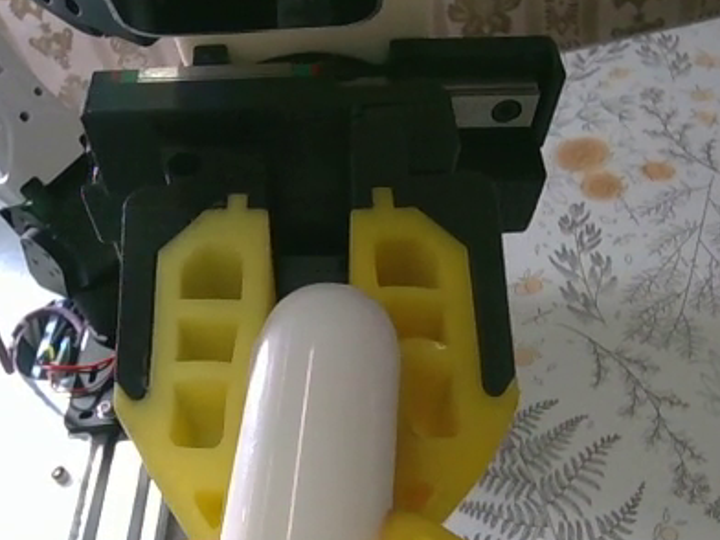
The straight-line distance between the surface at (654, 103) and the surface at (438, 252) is 21 inches.
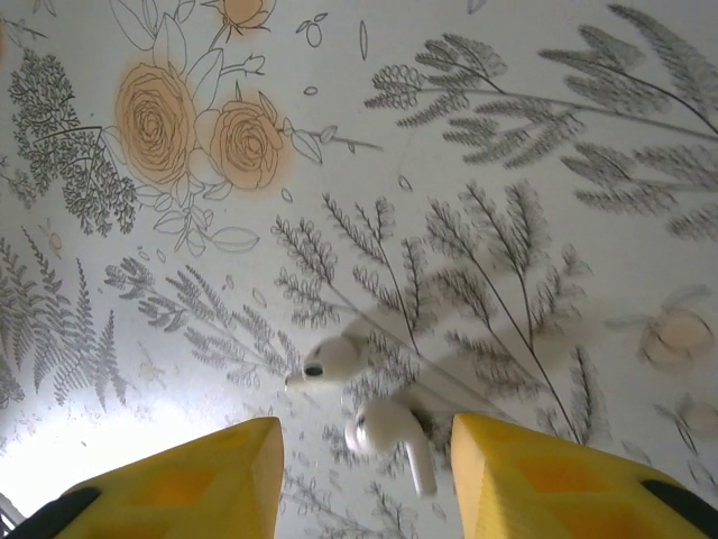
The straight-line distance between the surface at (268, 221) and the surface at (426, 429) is 3 inches.
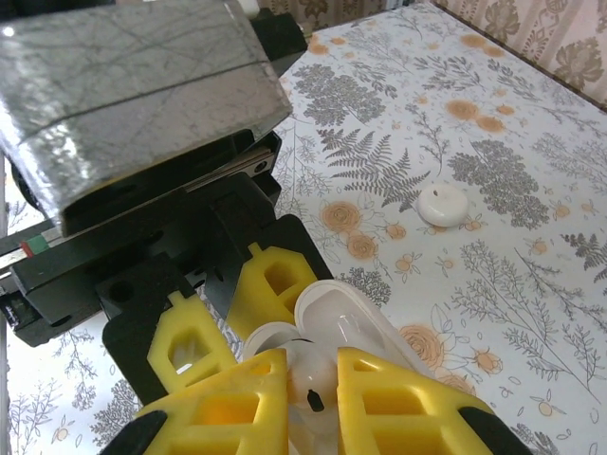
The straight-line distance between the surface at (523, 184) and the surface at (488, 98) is 6 inches.
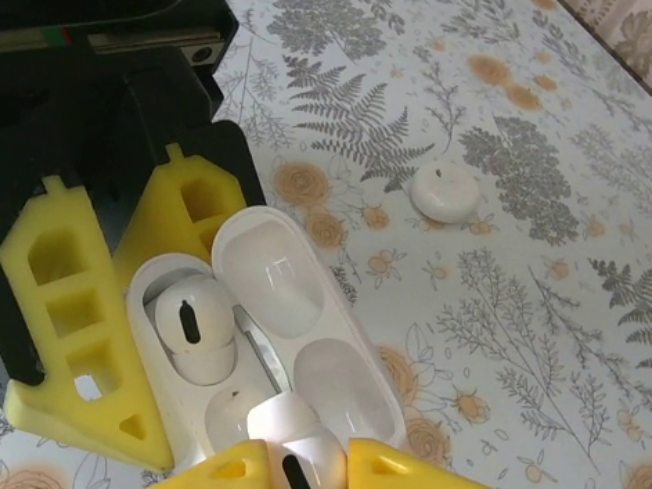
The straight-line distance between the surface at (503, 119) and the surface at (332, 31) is 7 inches.
